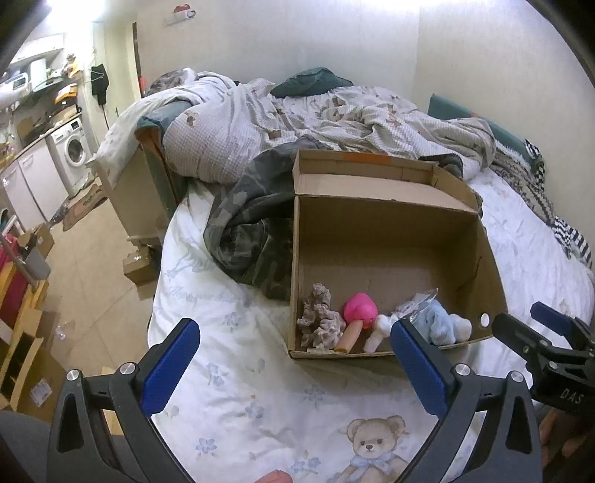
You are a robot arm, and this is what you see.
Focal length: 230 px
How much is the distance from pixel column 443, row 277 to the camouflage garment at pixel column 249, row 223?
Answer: 33.6 cm
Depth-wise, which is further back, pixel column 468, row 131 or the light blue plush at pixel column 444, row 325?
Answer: Pixel column 468, row 131
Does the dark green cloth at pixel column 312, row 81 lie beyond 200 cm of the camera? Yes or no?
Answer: No
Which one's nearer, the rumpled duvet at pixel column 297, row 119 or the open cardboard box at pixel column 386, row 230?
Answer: The open cardboard box
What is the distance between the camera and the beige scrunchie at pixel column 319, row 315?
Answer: 26.7 cm
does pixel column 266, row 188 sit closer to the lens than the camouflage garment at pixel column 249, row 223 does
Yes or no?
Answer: No
